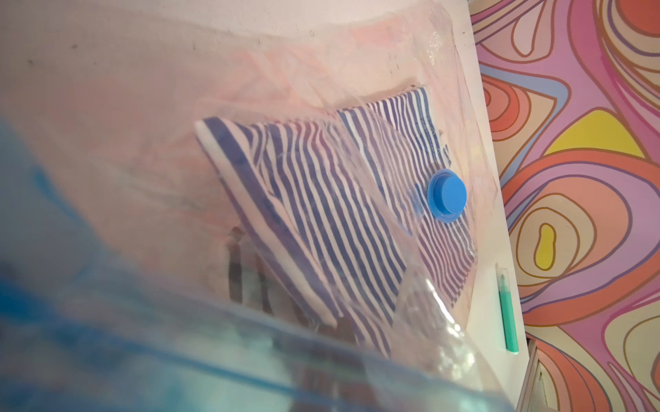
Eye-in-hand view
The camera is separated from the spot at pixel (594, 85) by 38.2 cm.
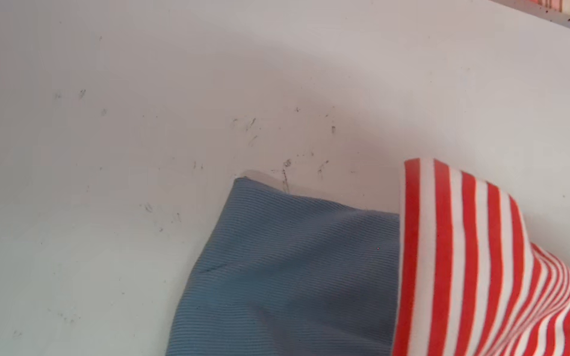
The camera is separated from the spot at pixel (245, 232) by 25.6 cm.
